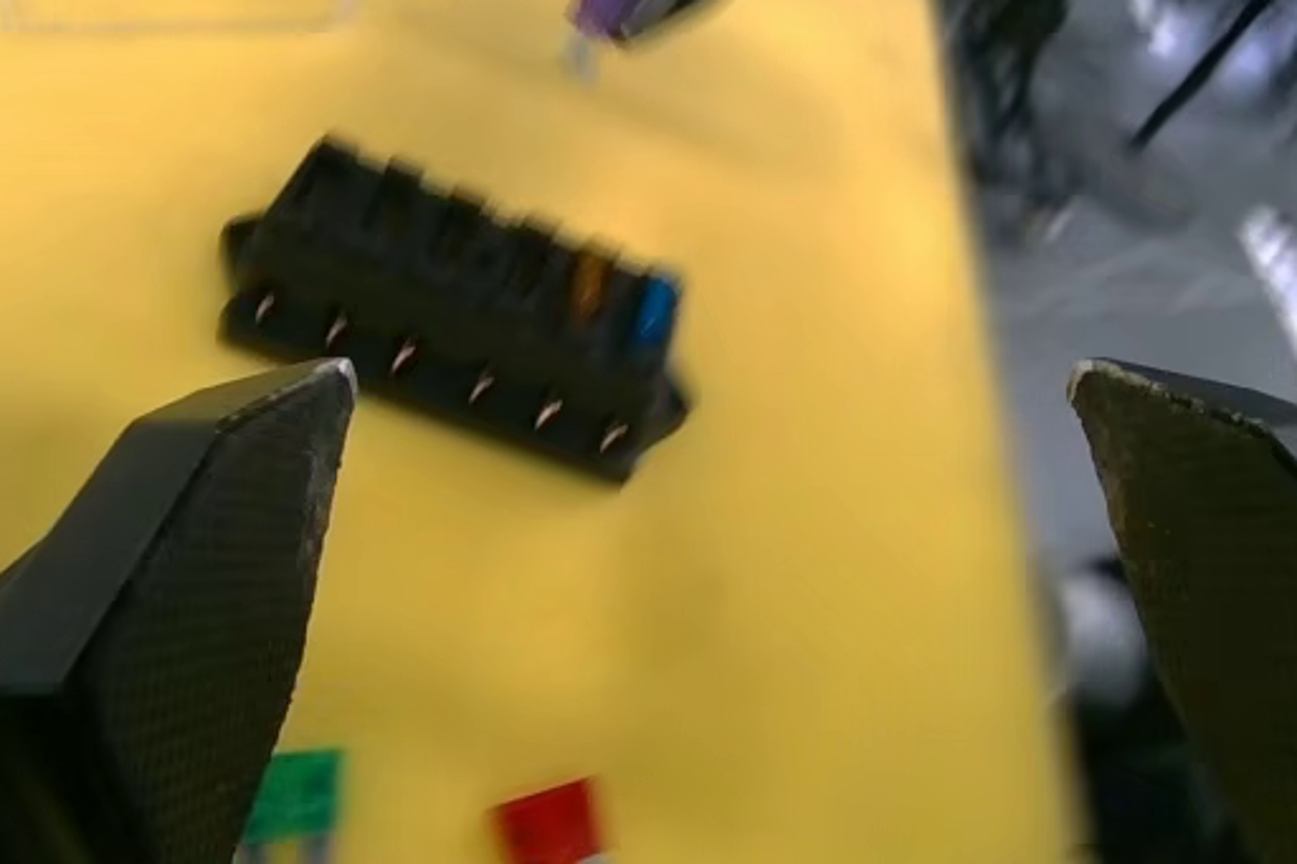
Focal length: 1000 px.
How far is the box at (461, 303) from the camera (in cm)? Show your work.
True span ≈ 4.5 cm
Endpoints: (422, 412), (495, 214)
Apparent span = sqrt((495 - 422)^2 + (412 - 214)^2) = 211 px
Depth = focal length * true span / apparent span = 1000 * 4.5 / 211 = 21.3 cm
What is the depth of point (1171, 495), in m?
0.084
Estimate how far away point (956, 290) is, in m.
0.306
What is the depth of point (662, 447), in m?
0.230
